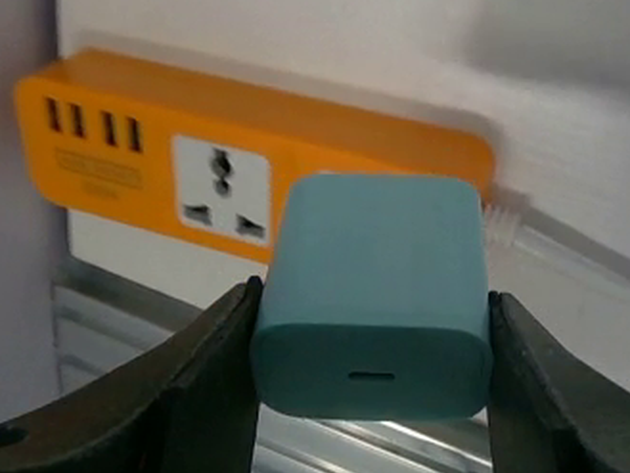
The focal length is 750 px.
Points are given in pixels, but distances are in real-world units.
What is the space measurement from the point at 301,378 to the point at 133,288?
0.712ft

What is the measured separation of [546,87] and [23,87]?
169 mm

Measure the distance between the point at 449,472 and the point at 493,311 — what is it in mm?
199

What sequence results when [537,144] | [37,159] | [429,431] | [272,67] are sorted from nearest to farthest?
[537,144], [272,67], [37,159], [429,431]

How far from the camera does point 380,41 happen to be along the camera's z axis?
0.230 metres

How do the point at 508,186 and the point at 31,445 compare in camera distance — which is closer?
the point at 31,445

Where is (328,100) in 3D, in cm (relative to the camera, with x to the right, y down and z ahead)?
(0.5, -4.5, 24.8)

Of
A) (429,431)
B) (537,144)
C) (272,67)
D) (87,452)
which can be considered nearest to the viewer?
(87,452)

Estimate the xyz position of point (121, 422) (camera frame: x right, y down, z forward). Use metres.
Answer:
(-0.020, 0.020, 0.084)

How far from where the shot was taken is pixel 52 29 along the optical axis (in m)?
0.286

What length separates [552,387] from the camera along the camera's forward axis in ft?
0.301

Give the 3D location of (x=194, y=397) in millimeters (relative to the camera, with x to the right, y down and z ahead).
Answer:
(-15, 20, 97)

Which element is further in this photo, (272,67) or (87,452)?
(272,67)

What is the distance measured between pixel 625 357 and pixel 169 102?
0.573 ft

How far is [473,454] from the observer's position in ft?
0.987

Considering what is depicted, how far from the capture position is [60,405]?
0.305 feet

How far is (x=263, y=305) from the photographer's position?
0.430 ft

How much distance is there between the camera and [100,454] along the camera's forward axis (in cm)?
7.2

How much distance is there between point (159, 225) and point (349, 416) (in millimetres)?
145

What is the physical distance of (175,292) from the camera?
0.324m

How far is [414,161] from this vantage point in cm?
21.7

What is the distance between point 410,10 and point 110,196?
12.1 centimetres
